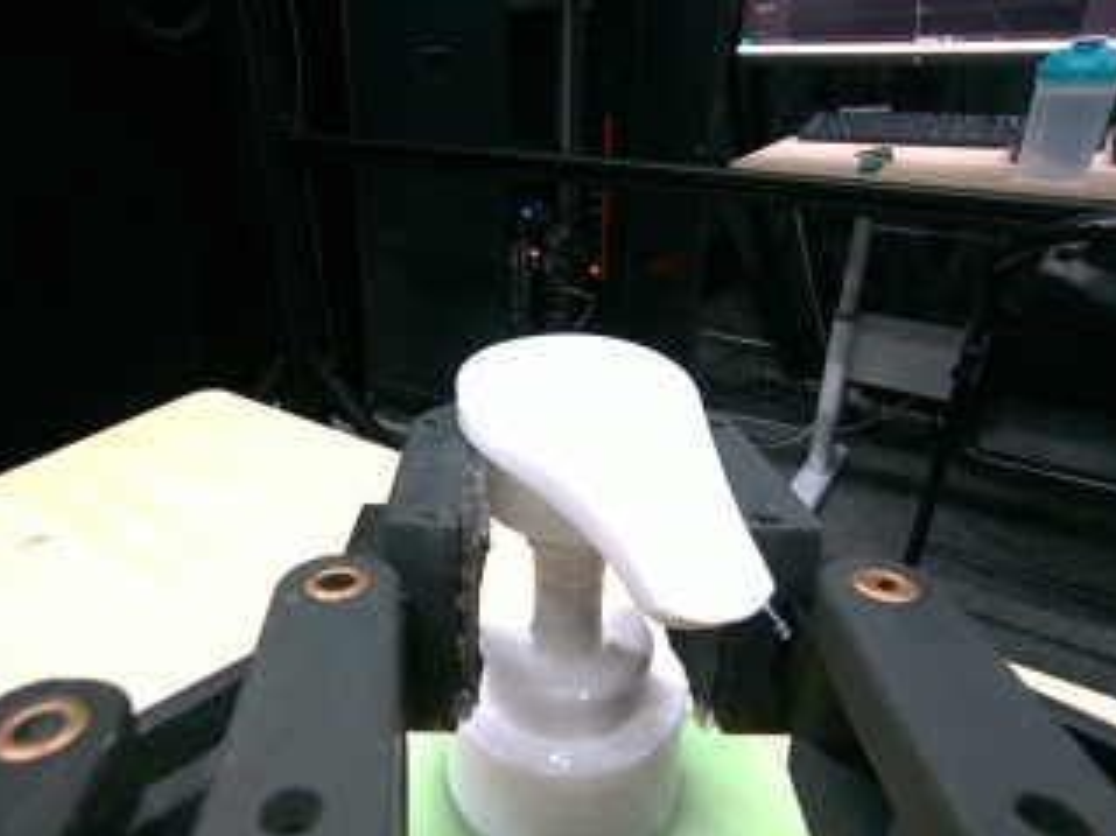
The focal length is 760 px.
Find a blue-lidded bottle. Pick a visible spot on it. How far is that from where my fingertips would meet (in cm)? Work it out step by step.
Where the fingertips would meet: pixel (561, 478), depth ≈ 11.2 cm
Blue-lidded bottle: pixel (1075, 106), depth ≈ 90.3 cm
Ahead = object depth - fingertip depth = 90.3 - 11.2 = 79.1 cm
Right of the fingertips ≈ 68.1 cm
Down from the fingertips ≈ -38.7 cm
Distance = sqrt(ahead^2 + right^2 + down^2) = sqrt(79.1^2 + 68.1^2 + (-38.7)^2) = 111.3 cm
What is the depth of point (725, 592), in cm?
7.3
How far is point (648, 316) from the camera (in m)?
1.936
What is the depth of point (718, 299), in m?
2.148
